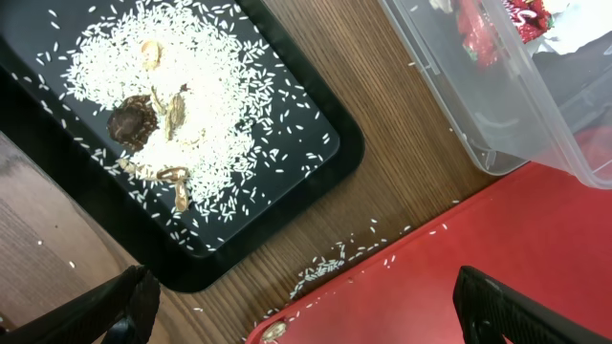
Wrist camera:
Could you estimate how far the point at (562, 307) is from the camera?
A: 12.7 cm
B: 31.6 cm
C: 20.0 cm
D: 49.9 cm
B
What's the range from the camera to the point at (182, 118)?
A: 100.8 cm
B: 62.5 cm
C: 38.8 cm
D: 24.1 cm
D
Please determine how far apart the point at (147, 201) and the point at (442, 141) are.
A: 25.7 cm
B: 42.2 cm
A
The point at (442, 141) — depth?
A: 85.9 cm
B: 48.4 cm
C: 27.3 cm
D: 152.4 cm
C
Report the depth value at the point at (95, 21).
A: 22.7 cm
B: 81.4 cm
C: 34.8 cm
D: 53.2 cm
A
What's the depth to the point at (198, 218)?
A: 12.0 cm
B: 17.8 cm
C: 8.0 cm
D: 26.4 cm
D
